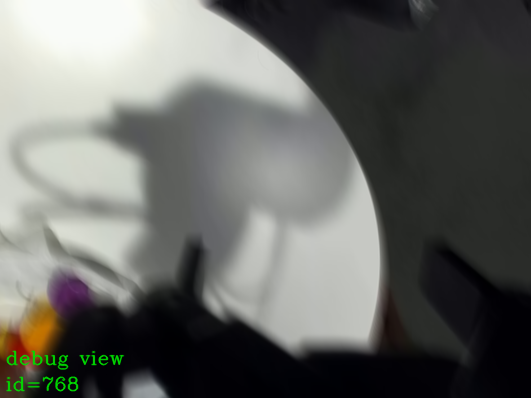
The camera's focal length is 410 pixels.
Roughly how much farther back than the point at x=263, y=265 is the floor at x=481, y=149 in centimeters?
Roughly 117.4 cm

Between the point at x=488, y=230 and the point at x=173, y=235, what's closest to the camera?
The point at x=173, y=235

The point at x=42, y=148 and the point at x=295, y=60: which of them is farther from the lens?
The point at x=295, y=60

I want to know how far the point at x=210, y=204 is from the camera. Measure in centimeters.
Roughly 54.0 cm

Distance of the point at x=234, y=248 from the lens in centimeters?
Roughly 57.2 cm

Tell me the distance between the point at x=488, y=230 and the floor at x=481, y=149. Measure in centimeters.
Roughly 41.3 cm

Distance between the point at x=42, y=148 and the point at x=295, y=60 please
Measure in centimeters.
Roughly 111.9 cm

